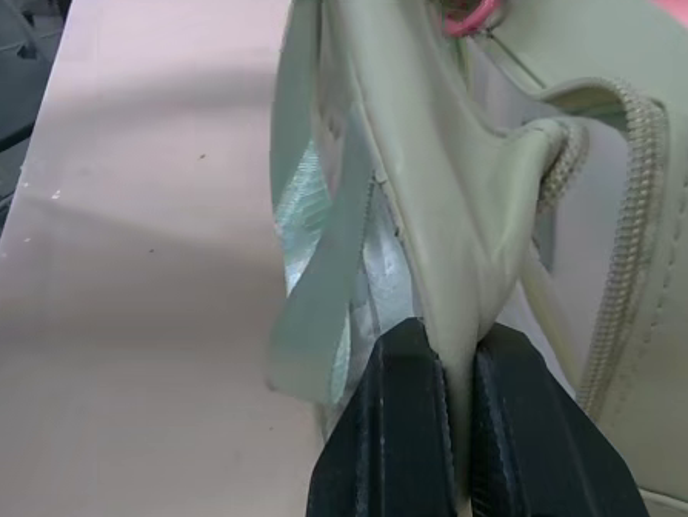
Using depth, how far is the surface at (x=631, y=239) from the surface at (x=68, y=243)?
(1) 0.307 metres
(2) 0.670 metres
(1) 0.307 metres
how much further is the surface at (x=68, y=243) than the surface at (x=667, y=133) from the cam
(1) 0.825 metres
(2) 0.246 metres
(3) 1.509 metres
(4) 0.451 metres
(2) 0.246 metres
If I drew a straight line from the surface at (x=376, y=153) to the surface at (x=667, y=133), how long would it be?
(1) 0.043 metres
(2) 0.067 metres
(1) 0.043 metres
Answer this for the image: the surface at (x=376, y=153) closer to the camera than the surface at (x=20, y=277)?
(1) No
(2) Yes
(2) Yes
camera to the surface at (x=99, y=417) distance pls
(1) 0.245 metres
(2) 0.055 metres
(3) 0.026 metres
(4) 0.116 metres
(1) 0.245 metres
What is the true 3D distance from the surface at (x=99, y=417) to the surface at (x=20, y=277)?
(1) 0.055 metres
(2) 0.029 metres
(3) 0.106 metres
(3) 0.106 metres
